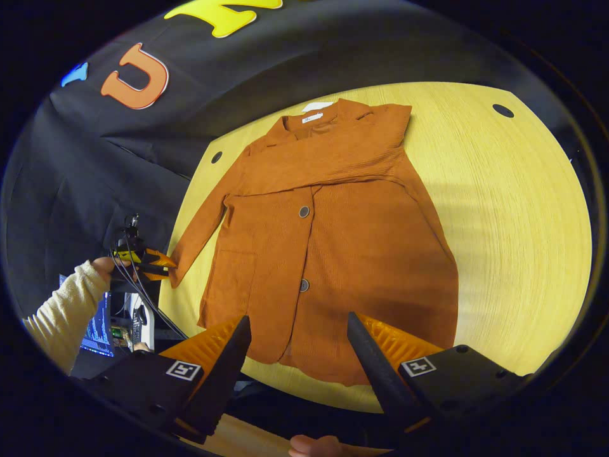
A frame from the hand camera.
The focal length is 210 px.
Say the depth of the surface at (288, 203). In cm, please. Digits only.

37.1

nearer the camera? the surface at (193, 348) or the garment near (329, 247)

surface at (193, 348)

Give me the depth of the surface at (264, 341). In cm, please. Digits only.

29.2

Checking: how far is the surface at (320, 212) from my camera right now? In cm, please. Digits only.

33.3

Nearer to camera: the surface at (471, 266), or the surface at (168, 315)?

surface at (471, 266)

Depth estimate for the surface at (247, 95), please. In cm, please. Digits only.

45.5

what's the real distance the garment near (329, 247) to the surface at (288, 203)
In cm, please. Digits only.

12.8

What's the length of the vector from the surface at (247, 95) to the surface at (168, 315)? In cm, please. Digits only.

79.9

